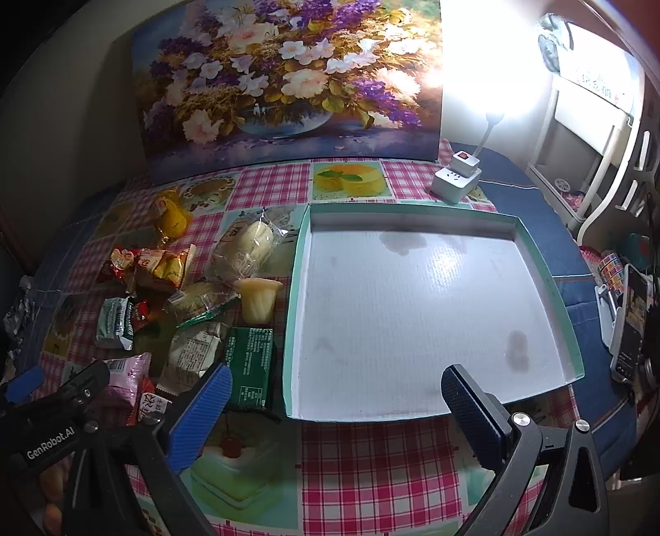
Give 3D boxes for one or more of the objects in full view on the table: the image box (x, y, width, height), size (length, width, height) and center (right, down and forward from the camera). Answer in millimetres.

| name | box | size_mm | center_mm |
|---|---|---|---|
| plastic-wrapped bread | [234, 278, 49, 46] | [45, 35, 37] | [-65, 34, 225] |
| plastic-wrapped bread | [211, 211, 76, 73] | [72, 56, 54] | [-86, -13, 253] |

